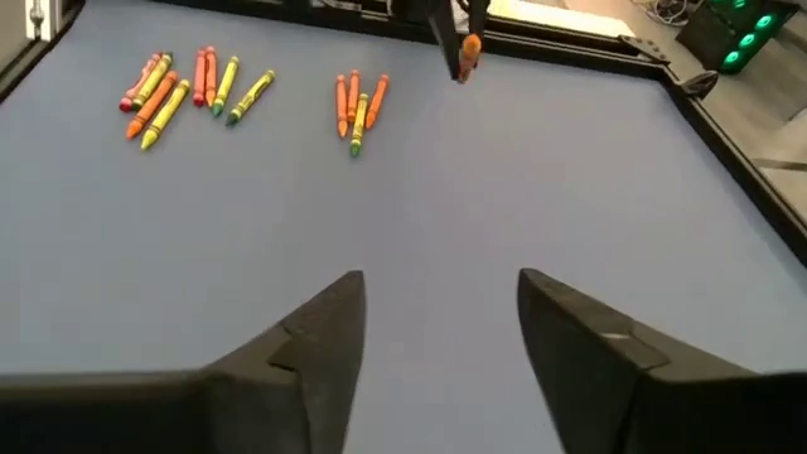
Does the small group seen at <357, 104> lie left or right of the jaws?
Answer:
Left
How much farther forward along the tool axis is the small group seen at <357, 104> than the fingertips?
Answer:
Roughly 12.8 in
